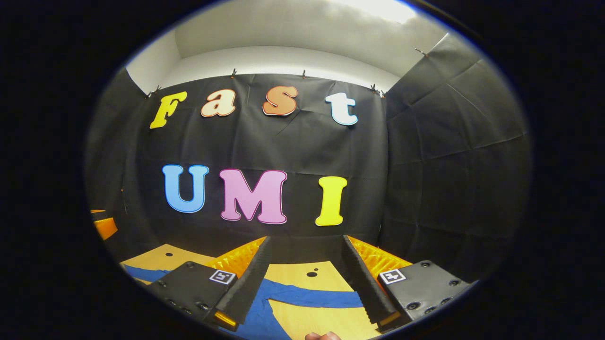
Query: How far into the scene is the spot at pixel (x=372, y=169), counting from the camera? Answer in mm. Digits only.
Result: 875
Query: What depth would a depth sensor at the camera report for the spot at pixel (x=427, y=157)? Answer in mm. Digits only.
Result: 599
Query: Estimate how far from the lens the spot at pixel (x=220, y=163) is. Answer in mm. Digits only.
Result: 733
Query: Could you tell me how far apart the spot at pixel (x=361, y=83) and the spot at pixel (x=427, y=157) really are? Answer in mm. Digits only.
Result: 906
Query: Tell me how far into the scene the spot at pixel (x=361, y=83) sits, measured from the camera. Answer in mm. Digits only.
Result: 1021
